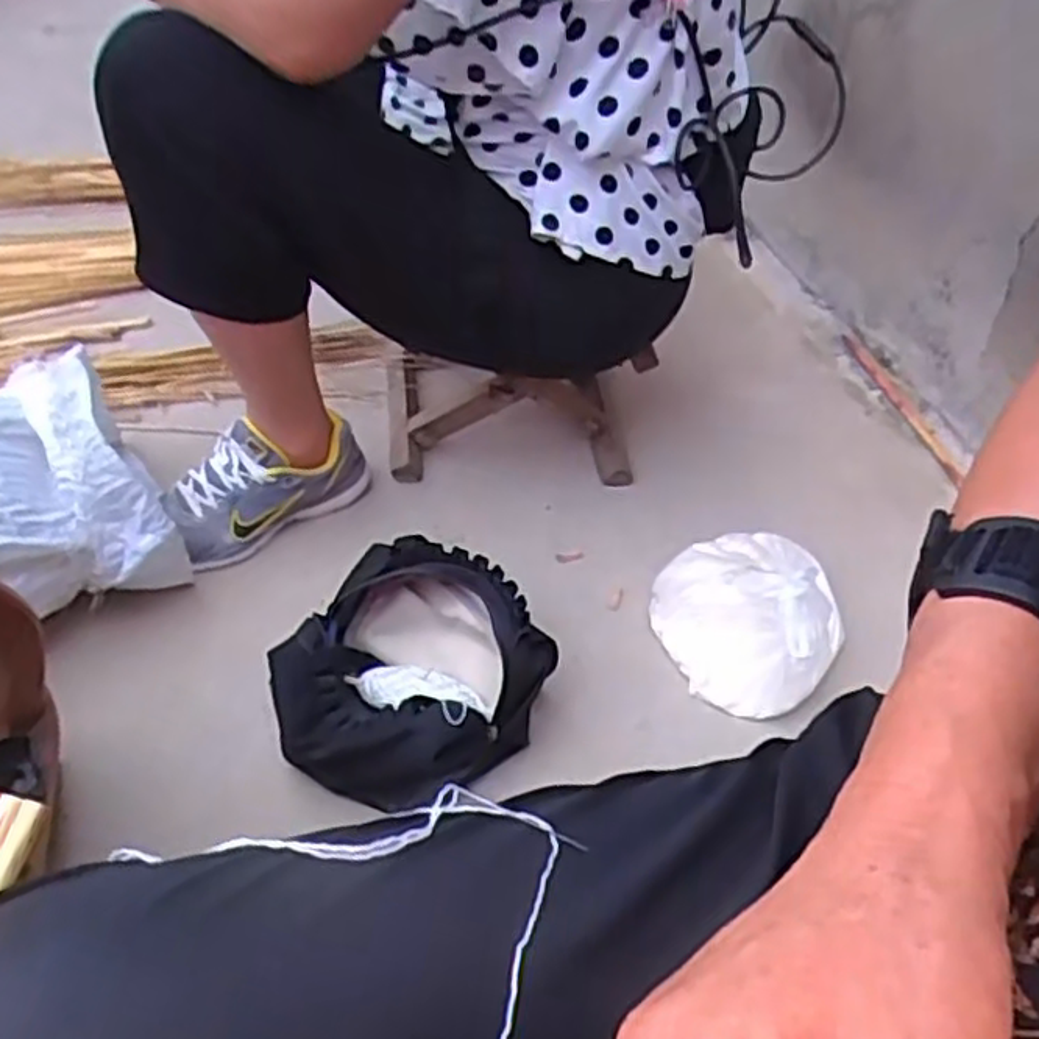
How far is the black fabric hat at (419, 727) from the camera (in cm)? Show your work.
Edges: (514, 582), (319, 784)
Actual size ≈ 23.6 cm
Apparent size = √((514 − 319)² + (784 − 582)²) = 281 px
Focal length ≈ 950 px
Distance from the camera = focal length × actual size / apparent size = 950 × 23.6 / 281 = 79.8 cm
